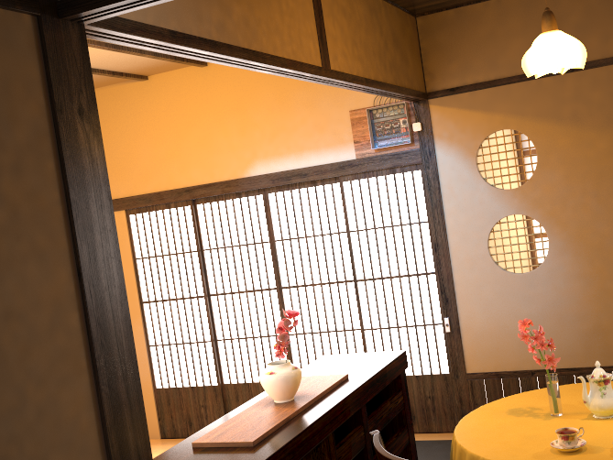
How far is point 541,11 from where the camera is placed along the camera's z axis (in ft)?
17.9

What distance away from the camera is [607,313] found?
5459 millimetres

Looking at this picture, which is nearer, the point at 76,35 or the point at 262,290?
the point at 76,35

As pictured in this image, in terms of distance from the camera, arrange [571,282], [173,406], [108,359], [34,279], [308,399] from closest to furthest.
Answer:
[34,279]
[108,359]
[308,399]
[571,282]
[173,406]

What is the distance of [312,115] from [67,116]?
4.04 metres

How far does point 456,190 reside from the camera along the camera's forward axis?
19.0ft

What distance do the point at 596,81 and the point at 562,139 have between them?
439 mm

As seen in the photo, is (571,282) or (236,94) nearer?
(571,282)

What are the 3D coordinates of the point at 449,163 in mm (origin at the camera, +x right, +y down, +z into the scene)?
(1024, -476, 5805)

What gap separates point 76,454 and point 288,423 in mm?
1236

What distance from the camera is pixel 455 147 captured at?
5776 millimetres

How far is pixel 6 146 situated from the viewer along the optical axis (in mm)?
2057

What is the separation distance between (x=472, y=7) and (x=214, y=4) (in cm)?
302

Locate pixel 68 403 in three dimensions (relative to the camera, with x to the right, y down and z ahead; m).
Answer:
(-0.63, 0.46, 2.14)

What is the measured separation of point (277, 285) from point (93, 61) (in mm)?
2195

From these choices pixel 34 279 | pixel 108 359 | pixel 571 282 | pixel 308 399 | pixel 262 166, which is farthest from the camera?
pixel 262 166

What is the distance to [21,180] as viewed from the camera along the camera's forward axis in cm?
209

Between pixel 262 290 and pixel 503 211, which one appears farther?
pixel 262 290

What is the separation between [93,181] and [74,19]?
461mm

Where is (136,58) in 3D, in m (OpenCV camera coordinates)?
(-1.24, -1.26, 5.97)

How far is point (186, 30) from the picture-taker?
2.91m

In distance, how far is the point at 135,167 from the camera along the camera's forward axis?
22.6ft

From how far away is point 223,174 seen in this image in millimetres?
6553
